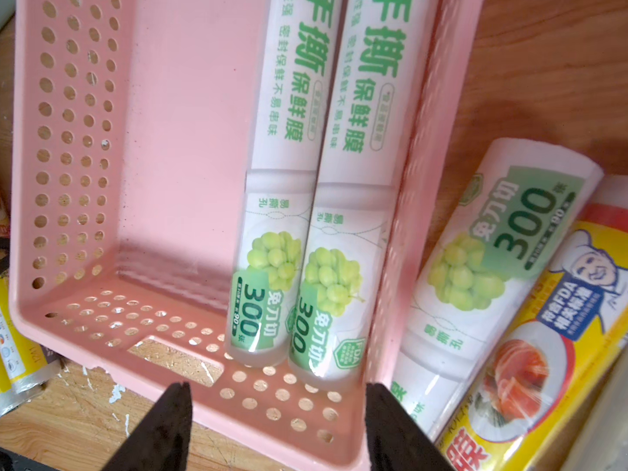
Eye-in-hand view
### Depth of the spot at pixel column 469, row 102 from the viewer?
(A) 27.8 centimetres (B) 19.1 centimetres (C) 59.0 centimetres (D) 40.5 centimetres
B

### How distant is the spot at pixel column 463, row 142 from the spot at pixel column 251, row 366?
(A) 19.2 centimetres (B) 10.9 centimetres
A

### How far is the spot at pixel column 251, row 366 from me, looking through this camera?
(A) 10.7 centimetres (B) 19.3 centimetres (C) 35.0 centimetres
B

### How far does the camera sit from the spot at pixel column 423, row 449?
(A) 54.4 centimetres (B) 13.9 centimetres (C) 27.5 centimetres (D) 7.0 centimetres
D

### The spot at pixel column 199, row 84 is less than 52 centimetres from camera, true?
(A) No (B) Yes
B

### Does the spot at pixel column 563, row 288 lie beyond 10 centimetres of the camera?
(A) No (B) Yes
B

